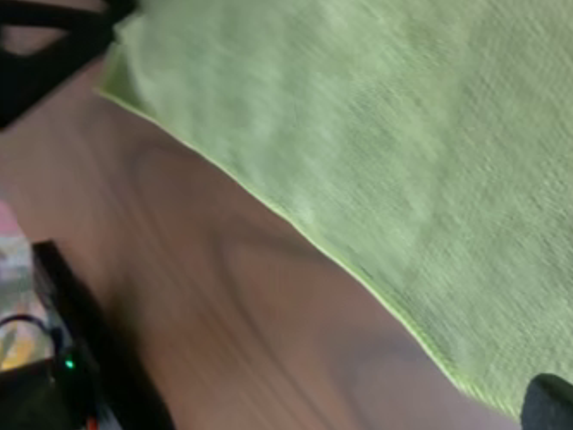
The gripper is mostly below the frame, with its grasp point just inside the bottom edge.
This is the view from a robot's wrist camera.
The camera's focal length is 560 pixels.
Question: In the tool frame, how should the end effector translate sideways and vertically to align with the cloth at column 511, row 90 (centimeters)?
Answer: It's 5.4cm right and 4.2cm up.

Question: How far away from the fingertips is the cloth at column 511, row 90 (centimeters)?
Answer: It's 9.4cm.

